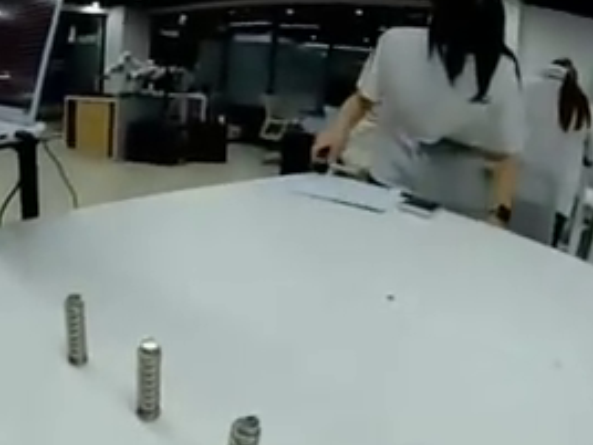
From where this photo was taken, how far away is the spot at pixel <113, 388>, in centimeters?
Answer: 30.5 cm.
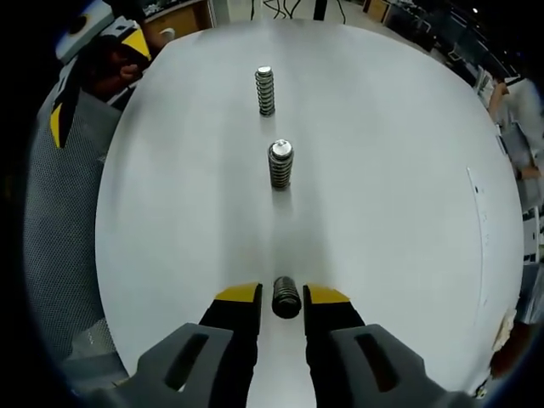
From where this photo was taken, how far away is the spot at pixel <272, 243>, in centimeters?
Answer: 14.4 cm.
